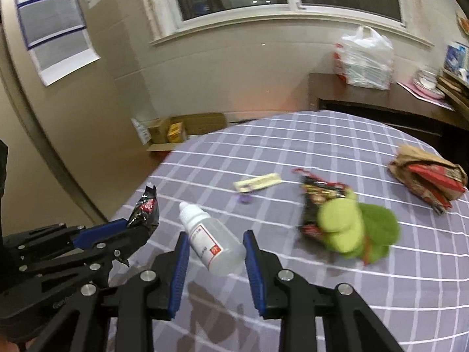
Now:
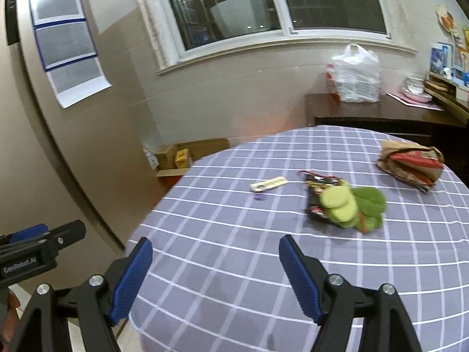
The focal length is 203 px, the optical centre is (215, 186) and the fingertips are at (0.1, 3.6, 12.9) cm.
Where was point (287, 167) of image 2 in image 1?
[282, 161]
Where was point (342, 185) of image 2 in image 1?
[348, 196]
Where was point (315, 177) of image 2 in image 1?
[315, 181]
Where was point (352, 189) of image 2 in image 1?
[359, 204]
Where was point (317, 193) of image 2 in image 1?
[316, 203]
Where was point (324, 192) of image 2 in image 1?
[325, 207]
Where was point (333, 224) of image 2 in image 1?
[330, 248]
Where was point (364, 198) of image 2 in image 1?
[373, 219]
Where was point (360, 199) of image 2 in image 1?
[368, 219]
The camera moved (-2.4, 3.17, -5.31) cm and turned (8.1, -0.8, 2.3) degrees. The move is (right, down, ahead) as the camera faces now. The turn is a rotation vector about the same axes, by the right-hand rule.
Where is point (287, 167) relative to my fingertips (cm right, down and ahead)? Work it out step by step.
In image 1: (282, 161)
Lens distortion: small
With the camera's turn undone = (282, 161) rotated by (-8.1, 0.8, -2.3) degrees = (284, 187)
Disparity in y = 187 - 167 = 20 px
Pixels from centre = 187 - 186 = 1 px
Depth = (focal length · move down - pixels from centre · move ahead) / disparity = (203 · 3.17 - 1 · (-5.31)) / 20 = (643.51 - (-5.31)) / 20 = 648.82 / 20 = 32.4 cm
Right of the camera ≈ 12.0 cm
Down from the camera ≈ -3.3 cm
From the fingertips = (right, down, depth) - fingertips = (12.0, -3.3, 32.4) - (0.1, 3.6, 12.9) = (11.9, -6.9, 19.5) cm
Between the fingers? no
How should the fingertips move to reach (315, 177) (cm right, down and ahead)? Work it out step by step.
In image 1: (315, 181)
Lens distortion: small
With the camera's turn undone = (315, 181) rotated by (-8.1, 0.8, -2.3) degrees = (319, 206)
Disparity in y = 206 - 177 = 29 px
Pixels from centre = 206 - 186 = 20 px
Depth = (focal length · move down - pixels from centre · move ahead) / disparity = (203 · 3.17 - 20 · (-5.31)) / 29 = (643.51 - (-106.2)) / 29 = 749.71 / 29 = 25.9 cm
Right of the camera ≈ 13.9 cm
Down from the camera ≈ -1.4 cm
From the fingertips = (right, down, depth) - fingertips = (13.9, -1.4, 25.9) - (0.1, 3.6, 12.9) = (13.8, -5.0, 13.0) cm
Between the fingers? no
